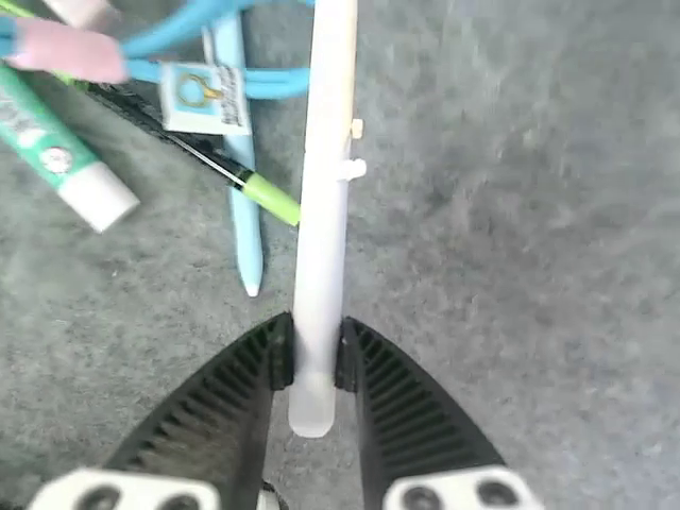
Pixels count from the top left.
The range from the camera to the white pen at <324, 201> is 131 mm.
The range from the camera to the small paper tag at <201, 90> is 175 mm.
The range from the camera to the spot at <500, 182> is 214 mm.
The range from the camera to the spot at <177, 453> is 79 mm.
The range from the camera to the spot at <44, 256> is 205 mm.
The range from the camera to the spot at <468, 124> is 207 mm.
